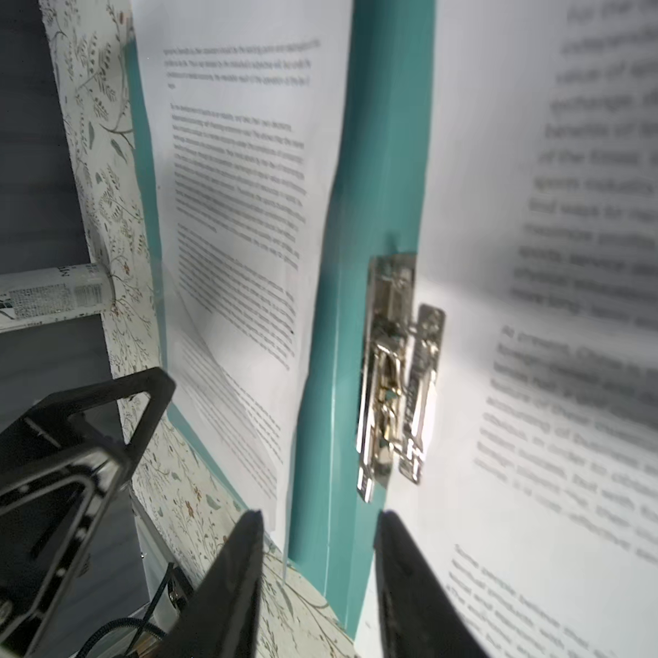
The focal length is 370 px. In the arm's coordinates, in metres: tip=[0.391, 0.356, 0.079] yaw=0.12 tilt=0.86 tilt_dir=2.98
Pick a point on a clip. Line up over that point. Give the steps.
Clip: at (394, 376)
Spot straight below the gripper: (443, 436)
Offset right in the picture ≈ -0.021 m
Offset up in the picture ≈ 0.016 m
Picture right, in the arm's axes = (cos(yaw), sin(yaw)) = (cos(0.12), sin(0.12)) = (0.993, 0.120)
Picture up, in the arm's axes = (-sin(yaw), cos(yaw)) = (-0.120, 0.993)
Move = offset right × picture right + offset up × picture up = -0.021 × (0.993, 0.120) + 0.016 × (-0.120, 0.993) = (-0.023, 0.013) m
New position = tip + move = (0.391, 0.356) + (-0.023, 0.013) = (0.368, 0.369) m
Distance to move = √((-0.023)² + 0.013²) = 0.026 m
Lined up to begin with (within 0.02 m)? 0.026 ≥ 0.02, so no
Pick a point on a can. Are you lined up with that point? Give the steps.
Can: at (29, 299)
Spot straight below the gripper: (443, 436)
Offset right in the picture ≈ -0.426 m
Offset up in the picture ≈ -0.005 m, ignoring height (the point only appears above the landing spot because of the viewpoint)
Picture right, in the arm's axes = (cos(yaw), sin(yaw)) = (cos(0.12), sin(0.12)) = (0.993, 0.120)
Picture up, in the arm's axes = (-sin(yaw), cos(yaw)) = (-0.120, 0.993)
Move = offset right × picture right + offset up × picture up = -0.426 × (0.993, 0.120) + (-0.005) × (-0.120, 0.993) = (-0.422, -0.056) m
New position = tip + move = (0.391, 0.356) + (-0.422, -0.056) = (-0.031, 0.300) m
Distance to move = √((-0.422)² + (-0.056)²) = 0.426 m
Lined up (within 0.02 m)? 0.426 ≥ 0.02, so no
